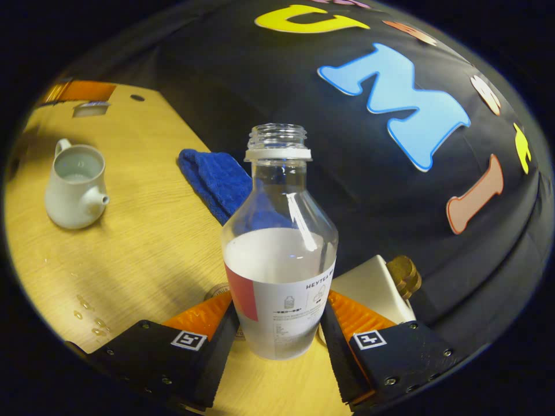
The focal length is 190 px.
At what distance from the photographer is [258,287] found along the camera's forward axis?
0.230 feet

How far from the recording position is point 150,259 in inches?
6.09

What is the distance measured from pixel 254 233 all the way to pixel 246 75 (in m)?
0.477

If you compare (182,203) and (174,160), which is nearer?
(182,203)

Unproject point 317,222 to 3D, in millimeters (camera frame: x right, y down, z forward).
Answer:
(18, 7, 79)

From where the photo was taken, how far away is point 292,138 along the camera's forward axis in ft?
0.247

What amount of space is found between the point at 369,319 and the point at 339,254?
1.100ft

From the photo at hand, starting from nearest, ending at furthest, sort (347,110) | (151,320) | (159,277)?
(151,320) < (159,277) < (347,110)

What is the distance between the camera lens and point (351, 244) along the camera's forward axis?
1.255 feet

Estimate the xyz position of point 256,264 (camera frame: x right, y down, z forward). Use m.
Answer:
(-0.009, 0.026, 0.070)

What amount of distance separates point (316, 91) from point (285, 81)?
7.7cm

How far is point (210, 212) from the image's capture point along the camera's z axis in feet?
0.954

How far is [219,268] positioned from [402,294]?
29.0 centimetres

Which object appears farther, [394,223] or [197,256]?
[394,223]

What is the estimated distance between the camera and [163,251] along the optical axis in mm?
176

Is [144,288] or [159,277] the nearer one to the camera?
[144,288]

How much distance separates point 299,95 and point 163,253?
0.407 meters

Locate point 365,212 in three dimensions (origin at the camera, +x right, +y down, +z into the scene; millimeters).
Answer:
(185, 9, 355)

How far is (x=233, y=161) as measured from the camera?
417 millimetres

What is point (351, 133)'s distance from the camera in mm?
320

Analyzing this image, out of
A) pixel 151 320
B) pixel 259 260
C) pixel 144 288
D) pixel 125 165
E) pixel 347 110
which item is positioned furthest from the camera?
pixel 347 110

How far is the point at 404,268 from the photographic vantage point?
0.242 m

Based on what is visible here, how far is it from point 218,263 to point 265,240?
0.186m
